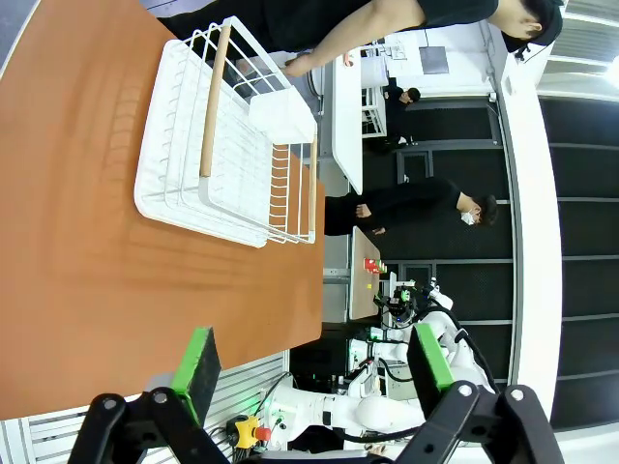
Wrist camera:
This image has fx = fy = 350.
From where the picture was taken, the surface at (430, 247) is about 483 centimetres away.
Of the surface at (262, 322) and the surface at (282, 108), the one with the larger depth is the surface at (262, 322).
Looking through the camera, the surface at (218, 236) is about 66 centimetres away.
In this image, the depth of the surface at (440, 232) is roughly 481 centimetres.
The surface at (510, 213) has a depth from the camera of 446 centimetres.
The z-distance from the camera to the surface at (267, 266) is 87 centimetres.
